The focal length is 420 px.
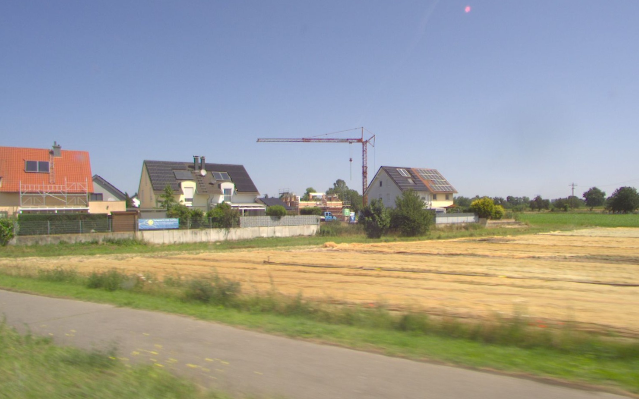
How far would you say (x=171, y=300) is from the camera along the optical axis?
33.4 feet

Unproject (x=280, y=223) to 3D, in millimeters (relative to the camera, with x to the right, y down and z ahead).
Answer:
(-4776, 2877, 53267)

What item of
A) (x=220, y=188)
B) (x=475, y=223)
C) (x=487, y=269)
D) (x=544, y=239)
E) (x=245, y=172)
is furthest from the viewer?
(x=475, y=223)

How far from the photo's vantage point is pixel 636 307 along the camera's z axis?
10442mm

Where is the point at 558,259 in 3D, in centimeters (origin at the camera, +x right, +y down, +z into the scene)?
(1492, 359, 2556)

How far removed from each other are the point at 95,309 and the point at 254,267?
458 inches

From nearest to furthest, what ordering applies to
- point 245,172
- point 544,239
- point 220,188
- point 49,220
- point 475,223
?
point 49,220 < point 544,239 < point 220,188 < point 245,172 < point 475,223

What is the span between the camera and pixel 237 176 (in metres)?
65.5

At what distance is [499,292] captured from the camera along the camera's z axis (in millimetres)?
12715

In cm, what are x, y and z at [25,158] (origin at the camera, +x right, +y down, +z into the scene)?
(-3423, -451, 5168)

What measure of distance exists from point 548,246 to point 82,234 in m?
43.6

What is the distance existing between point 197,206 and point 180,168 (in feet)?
22.1

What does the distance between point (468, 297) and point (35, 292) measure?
11.9 m

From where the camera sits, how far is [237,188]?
62808 mm

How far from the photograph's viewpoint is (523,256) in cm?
2689

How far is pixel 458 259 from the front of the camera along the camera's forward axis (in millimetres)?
25121

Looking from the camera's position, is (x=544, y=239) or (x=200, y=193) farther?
(x=200, y=193)

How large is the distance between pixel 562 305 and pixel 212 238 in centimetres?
4290

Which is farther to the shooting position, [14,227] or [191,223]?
[191,223]

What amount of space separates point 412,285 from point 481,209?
6374cm

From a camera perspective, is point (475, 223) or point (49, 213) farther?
point (475, 223)

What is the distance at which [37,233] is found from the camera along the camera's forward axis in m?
41.0

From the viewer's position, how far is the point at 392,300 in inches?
418
